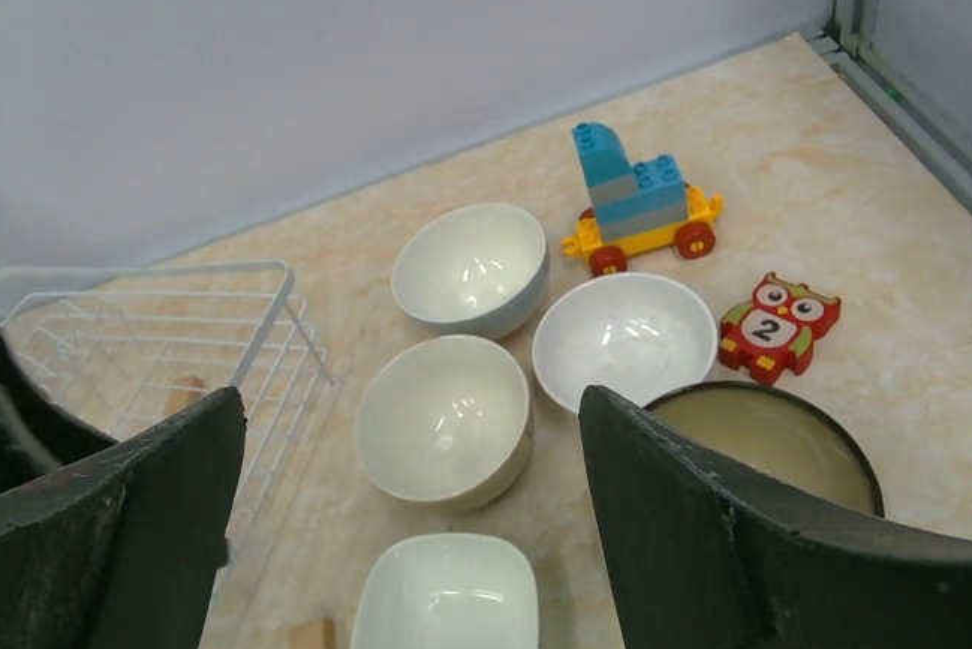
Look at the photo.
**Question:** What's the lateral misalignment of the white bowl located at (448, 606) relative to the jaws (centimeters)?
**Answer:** right: 1.6 cm

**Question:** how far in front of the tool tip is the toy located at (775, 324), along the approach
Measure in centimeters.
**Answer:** 17.4 cm

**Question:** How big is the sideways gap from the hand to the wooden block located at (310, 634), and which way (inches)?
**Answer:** left: 2.7 in

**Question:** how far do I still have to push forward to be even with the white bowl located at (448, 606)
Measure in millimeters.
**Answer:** 35 mm

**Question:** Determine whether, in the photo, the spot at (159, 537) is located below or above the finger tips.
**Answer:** below

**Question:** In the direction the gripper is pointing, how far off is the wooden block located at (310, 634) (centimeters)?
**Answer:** 2.4 cm

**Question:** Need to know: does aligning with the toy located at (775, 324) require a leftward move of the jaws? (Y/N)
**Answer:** N

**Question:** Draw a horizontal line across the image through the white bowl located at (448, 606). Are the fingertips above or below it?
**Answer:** above

